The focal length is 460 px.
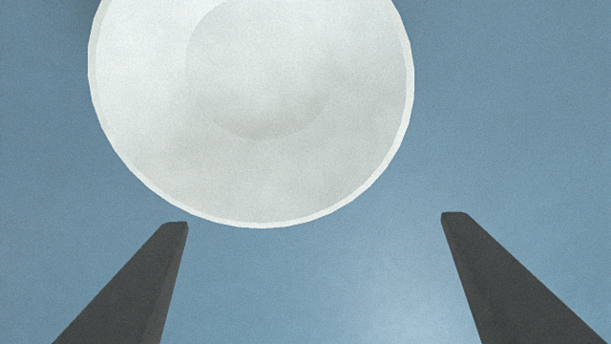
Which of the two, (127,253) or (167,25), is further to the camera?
(127,253)

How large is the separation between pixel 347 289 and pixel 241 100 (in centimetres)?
13.6

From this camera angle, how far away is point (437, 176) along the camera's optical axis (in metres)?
0.237

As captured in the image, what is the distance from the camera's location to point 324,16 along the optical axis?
0.190 meters

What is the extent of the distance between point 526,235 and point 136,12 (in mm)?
227

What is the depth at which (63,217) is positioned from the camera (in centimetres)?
25.2

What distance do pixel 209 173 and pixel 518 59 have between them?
5.92 inches

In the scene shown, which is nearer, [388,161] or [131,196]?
[388,161]

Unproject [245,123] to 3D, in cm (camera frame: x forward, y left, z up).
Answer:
(21.8, 2.8, 2.3)

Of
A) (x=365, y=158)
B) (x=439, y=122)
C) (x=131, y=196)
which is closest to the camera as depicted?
(x=365, y=158)

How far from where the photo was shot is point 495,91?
21.3 centimetres

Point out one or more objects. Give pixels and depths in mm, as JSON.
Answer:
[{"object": "bowl", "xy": [252, 101], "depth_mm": 212}]

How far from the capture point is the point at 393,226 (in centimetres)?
25.4

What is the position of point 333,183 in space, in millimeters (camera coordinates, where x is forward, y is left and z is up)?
(208, -13, -5)

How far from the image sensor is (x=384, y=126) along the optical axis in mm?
193

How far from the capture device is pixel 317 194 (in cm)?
21.0

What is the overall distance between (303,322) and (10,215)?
7.13 inches

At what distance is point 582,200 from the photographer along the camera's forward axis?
244mm
